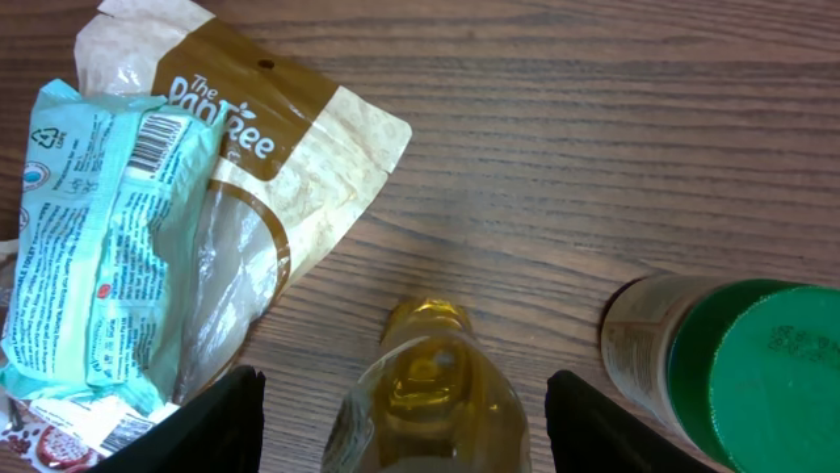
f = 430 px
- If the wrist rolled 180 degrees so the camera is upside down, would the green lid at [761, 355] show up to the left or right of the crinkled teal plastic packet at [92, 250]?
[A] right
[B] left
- [B] left
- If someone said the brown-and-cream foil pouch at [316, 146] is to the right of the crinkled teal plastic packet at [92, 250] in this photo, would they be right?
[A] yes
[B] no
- [A] yes
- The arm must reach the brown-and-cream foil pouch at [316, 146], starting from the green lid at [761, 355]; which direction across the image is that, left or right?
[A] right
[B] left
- [B] left
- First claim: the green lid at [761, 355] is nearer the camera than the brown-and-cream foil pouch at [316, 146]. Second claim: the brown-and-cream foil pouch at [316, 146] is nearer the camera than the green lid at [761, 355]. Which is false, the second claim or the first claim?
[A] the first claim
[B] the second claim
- [B] the second claim
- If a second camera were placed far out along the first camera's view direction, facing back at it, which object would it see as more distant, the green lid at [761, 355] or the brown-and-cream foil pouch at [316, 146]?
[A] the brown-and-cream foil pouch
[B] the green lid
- [B] the green lid
